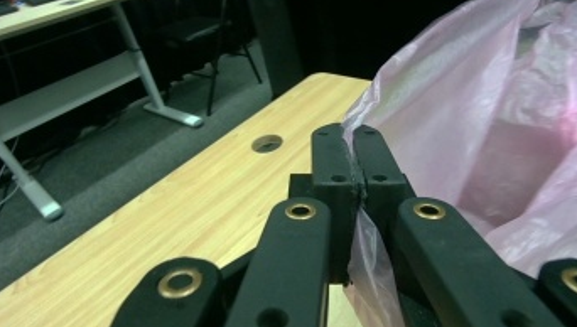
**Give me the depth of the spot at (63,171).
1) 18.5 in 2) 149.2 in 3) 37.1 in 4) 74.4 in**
4

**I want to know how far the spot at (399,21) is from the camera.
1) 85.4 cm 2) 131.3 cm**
2

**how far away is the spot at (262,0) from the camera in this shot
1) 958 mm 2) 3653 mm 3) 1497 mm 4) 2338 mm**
3

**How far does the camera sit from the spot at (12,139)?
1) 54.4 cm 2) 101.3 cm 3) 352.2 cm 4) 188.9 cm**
4

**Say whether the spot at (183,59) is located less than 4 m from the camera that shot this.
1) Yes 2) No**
1

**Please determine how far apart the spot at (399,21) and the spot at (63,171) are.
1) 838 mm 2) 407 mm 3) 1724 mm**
3

